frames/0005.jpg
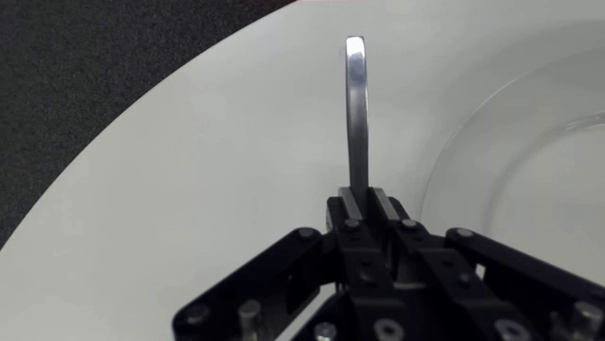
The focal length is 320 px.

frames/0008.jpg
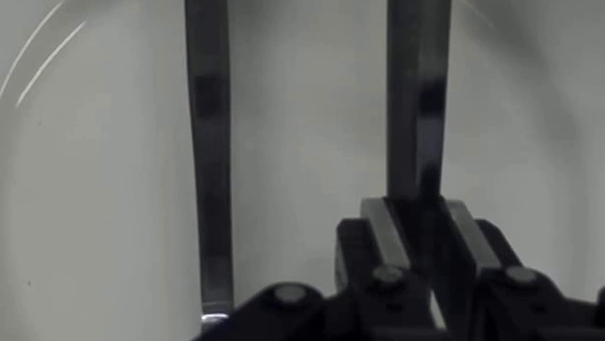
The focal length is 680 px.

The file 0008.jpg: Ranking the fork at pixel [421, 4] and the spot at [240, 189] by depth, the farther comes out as the spot at [240, 189].
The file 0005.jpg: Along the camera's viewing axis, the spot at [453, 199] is 21.2 centimeters out.
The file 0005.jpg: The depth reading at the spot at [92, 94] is 143.8 centimeters.
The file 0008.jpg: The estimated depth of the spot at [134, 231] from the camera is 20.2 centimeters.
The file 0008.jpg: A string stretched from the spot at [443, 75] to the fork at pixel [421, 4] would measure 1.8 centimeters.
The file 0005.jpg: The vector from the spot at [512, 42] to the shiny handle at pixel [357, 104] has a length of 15.4 centimeters.
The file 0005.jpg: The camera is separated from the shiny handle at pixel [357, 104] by 17.0 centimeters.
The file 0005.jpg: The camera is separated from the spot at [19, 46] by 159.7 centimeters.
